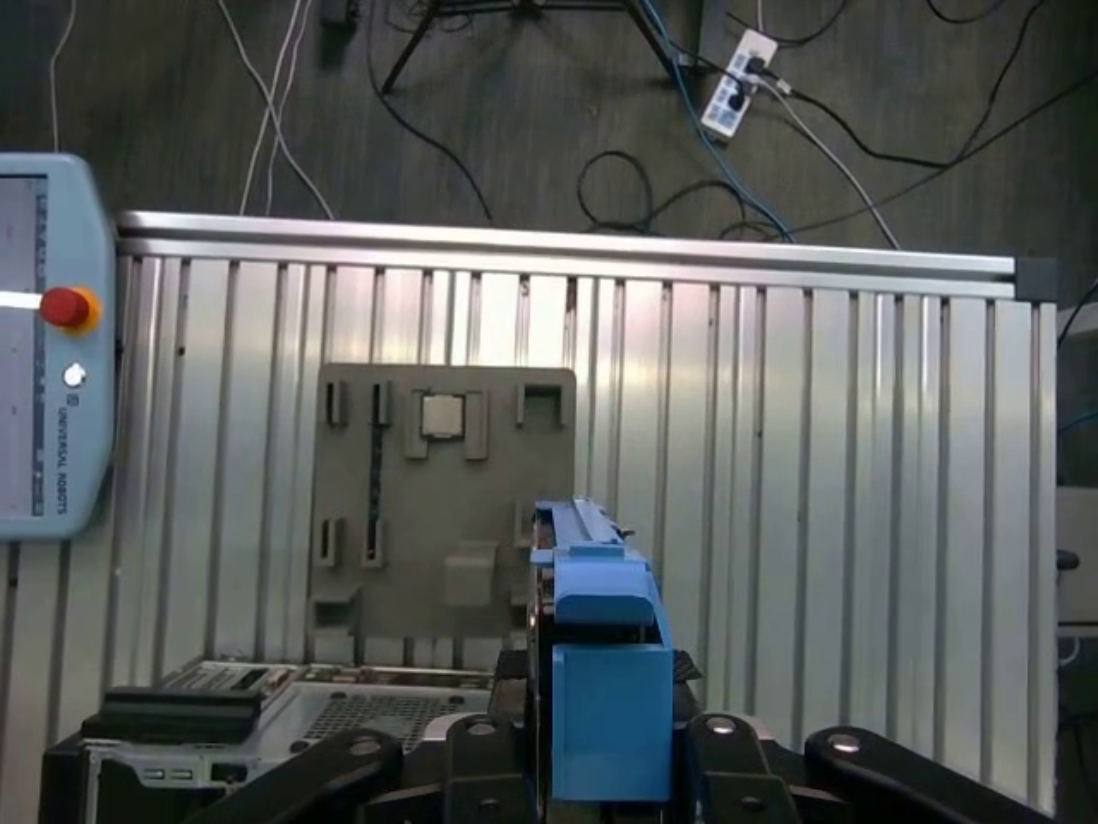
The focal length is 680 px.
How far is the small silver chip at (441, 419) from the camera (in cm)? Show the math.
Actual size: about 3.4 cm
Edge pixels: (441, 395), (441, 438)
Size in pixels = 438 - 395 = 43 px
Depth = focal length * actual size / size in pixels = 680 * 3.4 / 43 = 53.8 cm
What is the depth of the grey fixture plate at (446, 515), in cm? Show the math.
Actual size: about 24.0 cm
Edge pixels: (436, 664), (447, 366)
Size in pixels = sqrt((447 - 436)^2 + (664 - 366)^2) = 298 px
Depth = focal length * actual size / size in pixels = 680 * 24.0 / 298 = 54.8 cm
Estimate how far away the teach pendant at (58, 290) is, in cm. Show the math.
Actual size: about 29.5 cm
Edge pixels: (58, 153), (58, 539)
Size in pixels = 539 - 153 = 386 px
Depth = focal length * actual size / size in pixels = 680 * 29.5 / 386 = 52.0 cm
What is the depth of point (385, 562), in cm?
53.5
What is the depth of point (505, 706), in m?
0.124
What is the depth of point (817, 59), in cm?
145.4
